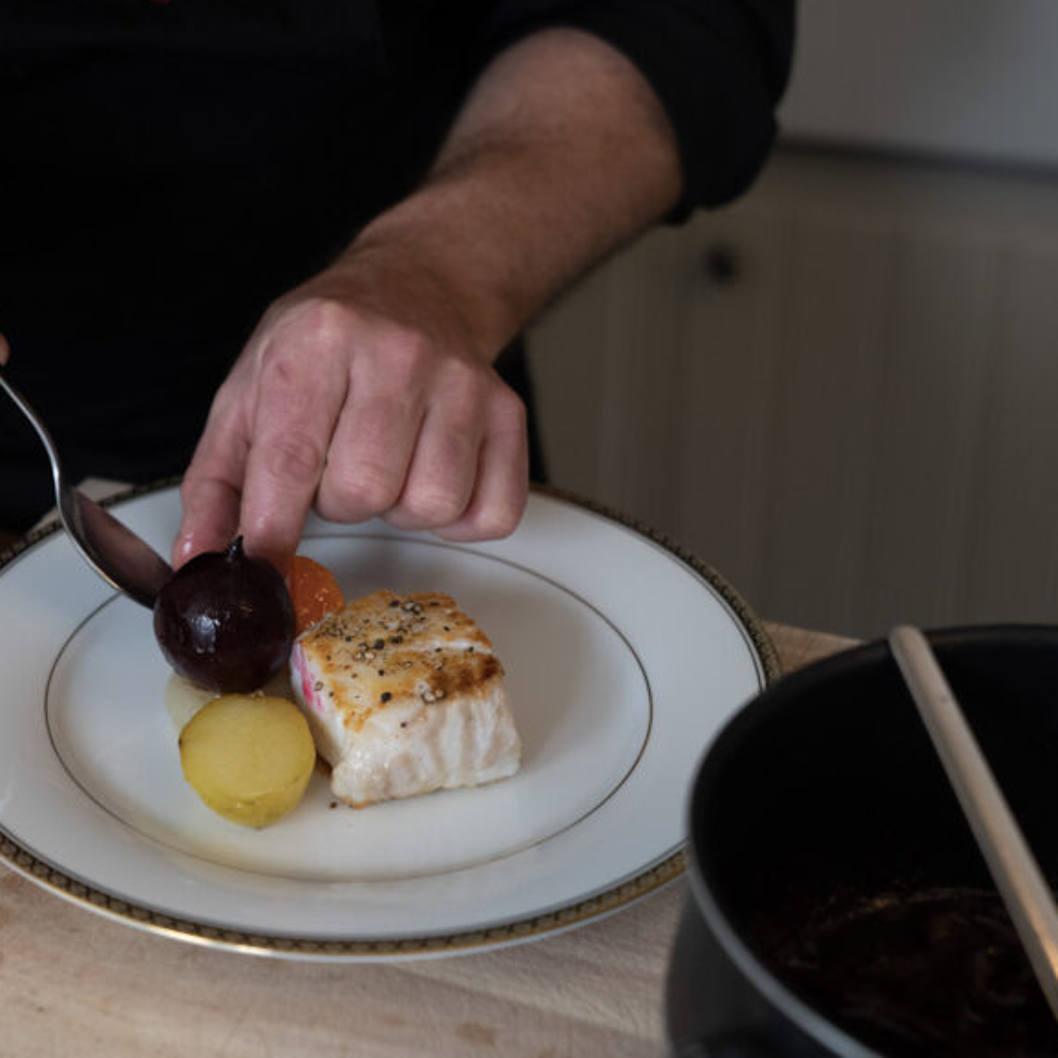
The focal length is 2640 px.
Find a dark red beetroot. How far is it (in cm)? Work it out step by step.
Pixel: (225, 620)
Edge pixels: (216, 552), (236, 691)
Apparent size = sqrt((236 - 216)^2 + (691 - 552)^2) = 140 px
Actual size ≈ 4.3 cm
Distance = focal length * actual size / apparent size = 2640 * 4.3 / 140 = 81.1 cm
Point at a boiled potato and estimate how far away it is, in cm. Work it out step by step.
Pixel: (247, 757)
Edge pixels: (190, 720), (304, 792)
Apparent size = sqrt((304 - 190)^2 + (792 - 720)^2) = 135 px
Actual size ≈ 3.9 cm
Distance = focal length * actual size / apparent size = 2640 * 3.9 / 135 = 76.3 cm
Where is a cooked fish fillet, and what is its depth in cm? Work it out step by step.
Pixel: (404, 698)
Edge pixels: (306, 631), (512, 773)
Apparent size = sqrt((512 - 306)^2 + (773 - 631)^2) = 250 px
Actual size ≈ 7.5 cm
Distance = focal length * actual size / apparent size = 2640 * 7.5 / 250 = 79.2 cm
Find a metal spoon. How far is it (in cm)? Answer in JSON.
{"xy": [72, 501], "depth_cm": 88.8}
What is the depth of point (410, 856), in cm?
76.9
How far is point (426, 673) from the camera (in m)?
0.800
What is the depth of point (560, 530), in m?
0.910
